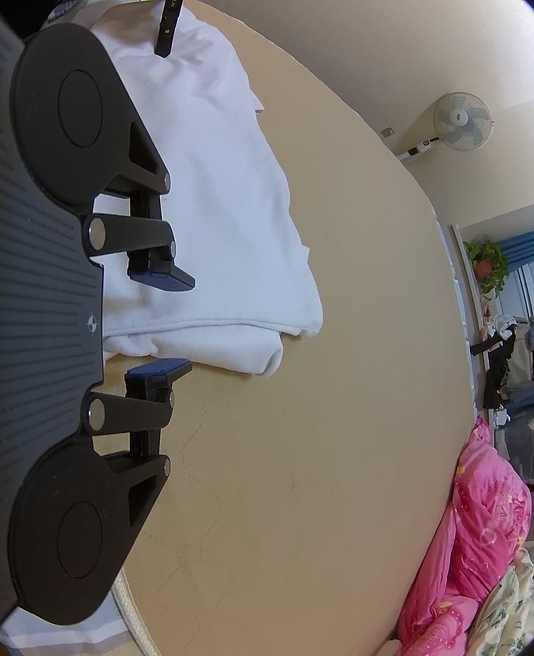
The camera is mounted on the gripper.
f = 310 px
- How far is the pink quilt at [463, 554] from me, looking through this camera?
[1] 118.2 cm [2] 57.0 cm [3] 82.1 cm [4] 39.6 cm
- 2
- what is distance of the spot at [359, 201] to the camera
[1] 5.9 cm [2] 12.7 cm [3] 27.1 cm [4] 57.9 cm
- 4
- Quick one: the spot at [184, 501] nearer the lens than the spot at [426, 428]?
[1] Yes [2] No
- 1
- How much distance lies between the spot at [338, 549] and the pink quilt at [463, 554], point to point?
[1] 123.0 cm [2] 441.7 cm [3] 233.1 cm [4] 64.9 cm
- 4
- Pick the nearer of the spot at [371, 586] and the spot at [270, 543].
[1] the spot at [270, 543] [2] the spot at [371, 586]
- 1
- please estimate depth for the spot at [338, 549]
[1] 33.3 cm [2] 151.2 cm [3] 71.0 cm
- 1
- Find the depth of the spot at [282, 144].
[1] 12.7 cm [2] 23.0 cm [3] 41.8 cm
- 3
